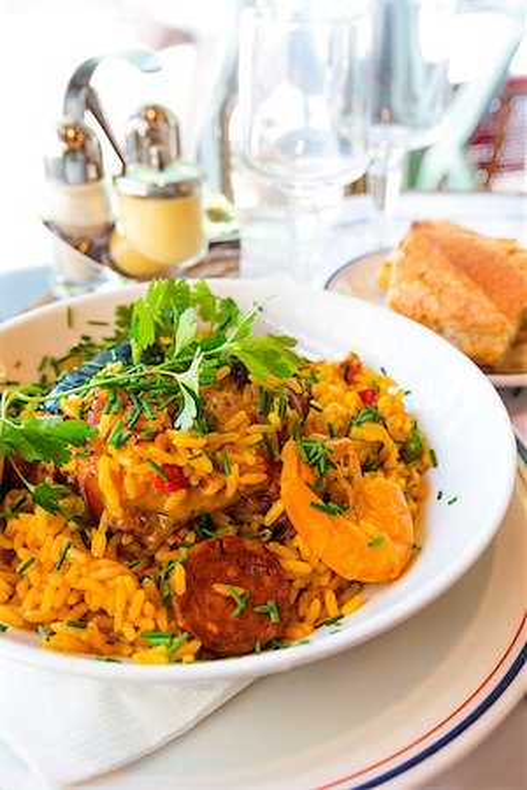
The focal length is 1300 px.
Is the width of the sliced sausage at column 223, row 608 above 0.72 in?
yes
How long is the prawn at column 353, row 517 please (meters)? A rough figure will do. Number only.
0.06
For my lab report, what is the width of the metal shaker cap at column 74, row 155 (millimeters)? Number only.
33
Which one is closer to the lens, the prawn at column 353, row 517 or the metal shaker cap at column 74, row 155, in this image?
prawn
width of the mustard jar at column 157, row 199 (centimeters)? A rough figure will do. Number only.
4
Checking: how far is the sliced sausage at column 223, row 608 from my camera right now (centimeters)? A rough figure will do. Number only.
45
